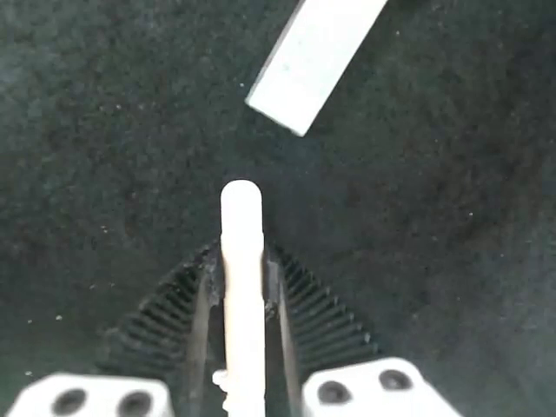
Q: From where this photo was taken, how far away is the white slab near 314,61?
A: 107 mm.
Q: Work out how far the point at 68,287 is from the camera's viewpoint.
A: 127 mm.
Q: Measure the straight-line distance from the point at 162,331 to the white slab near 314,61.
A: 80 mm.
Q: Which one is closer to the lens, the point at 50,182 or the point at 188,381, in this image?
A: The point at 188,381.
Q: Which one's further back, the point at 198,122 or the point at 162,331?
A: The point at 198,122.
